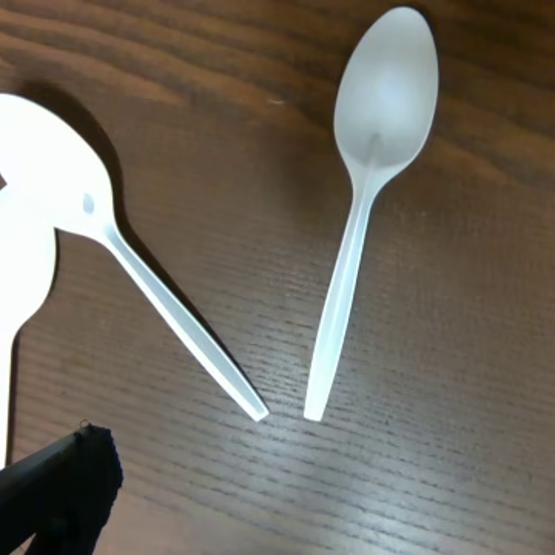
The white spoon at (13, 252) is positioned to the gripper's left.
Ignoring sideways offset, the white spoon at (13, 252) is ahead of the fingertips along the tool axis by 12.7 centimetres.
